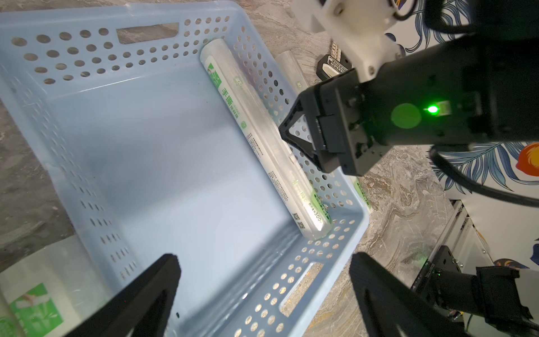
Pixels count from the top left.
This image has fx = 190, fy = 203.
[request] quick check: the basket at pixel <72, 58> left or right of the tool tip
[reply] Aligning the TCP with the basket at pixel <72, 58> requires a shift to the left.
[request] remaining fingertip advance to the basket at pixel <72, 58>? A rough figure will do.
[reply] In the gripper's forward direction, the gap from the tips to the basket at pixel <72, 58> measures 150 millimetres.
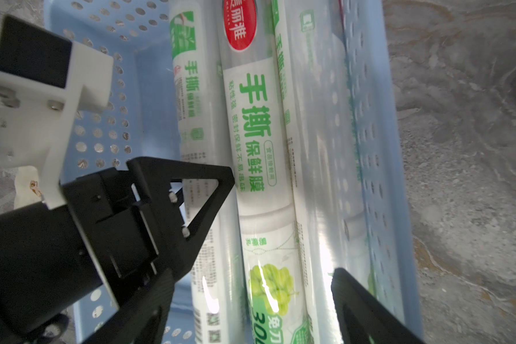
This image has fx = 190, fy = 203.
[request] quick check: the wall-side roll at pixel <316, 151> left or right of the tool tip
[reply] Aligning the TCP with the wall-side roll at pixel <316, 151> requires a shift to the right.
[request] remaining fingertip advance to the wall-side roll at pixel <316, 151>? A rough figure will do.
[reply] In the gripper's forward direction, the gap from the tips to the wall-side roll at pixel <316, 151> measures 64 millimetres.
